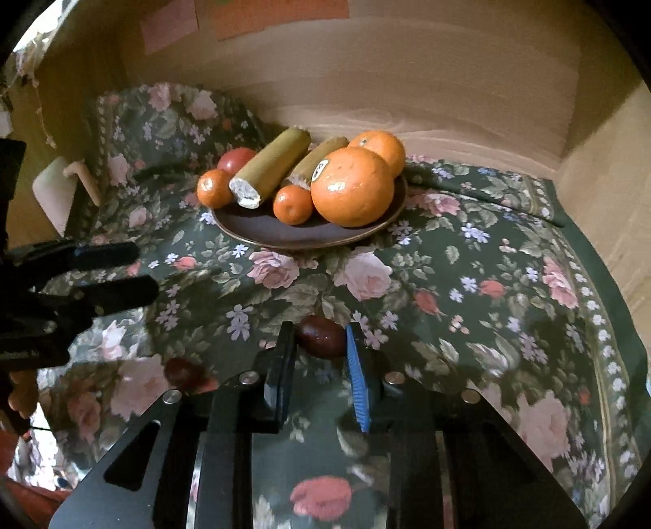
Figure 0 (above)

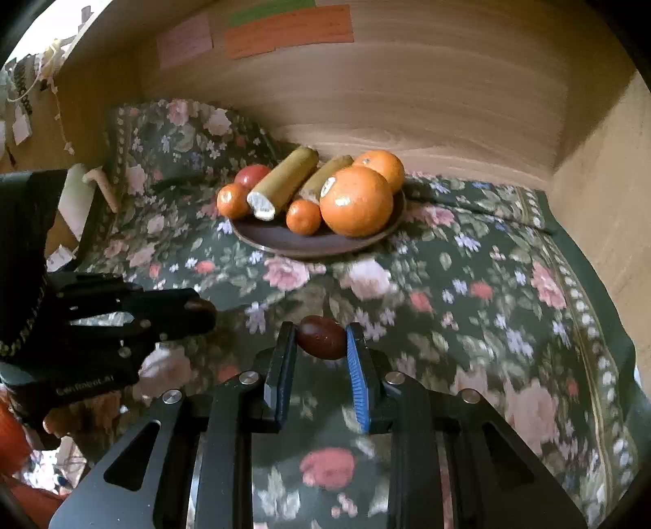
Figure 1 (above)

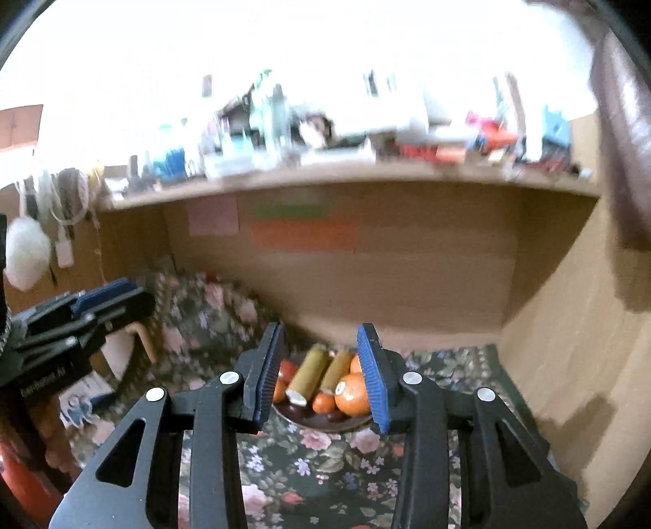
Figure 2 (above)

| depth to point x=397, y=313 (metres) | 0.460 |
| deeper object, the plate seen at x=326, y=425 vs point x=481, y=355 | point x=481, y=355 |
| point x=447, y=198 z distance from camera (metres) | 0.369 |
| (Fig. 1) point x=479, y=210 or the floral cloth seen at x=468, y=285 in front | floral cloth seen at x=468, y=285 |
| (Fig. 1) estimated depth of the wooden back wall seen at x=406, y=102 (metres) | 0.270 |
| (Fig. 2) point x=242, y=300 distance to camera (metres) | 0.453 |
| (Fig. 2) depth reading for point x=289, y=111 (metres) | 0.310 |
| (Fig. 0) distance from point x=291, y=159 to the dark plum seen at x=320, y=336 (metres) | 0.168 |
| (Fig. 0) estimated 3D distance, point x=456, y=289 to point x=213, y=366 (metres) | 0.173 |
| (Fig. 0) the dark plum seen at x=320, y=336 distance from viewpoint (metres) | 0.116 |
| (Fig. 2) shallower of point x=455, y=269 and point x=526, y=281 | point x=526, y=281 |
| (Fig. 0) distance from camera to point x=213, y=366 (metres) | 0.137 |
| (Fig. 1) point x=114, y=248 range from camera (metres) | 0.262 |
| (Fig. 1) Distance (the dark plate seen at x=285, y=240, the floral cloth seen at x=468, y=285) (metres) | 0.171 |
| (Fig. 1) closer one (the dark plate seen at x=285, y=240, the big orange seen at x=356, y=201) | big orange |
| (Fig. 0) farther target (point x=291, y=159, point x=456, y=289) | point x=291, y=159 |
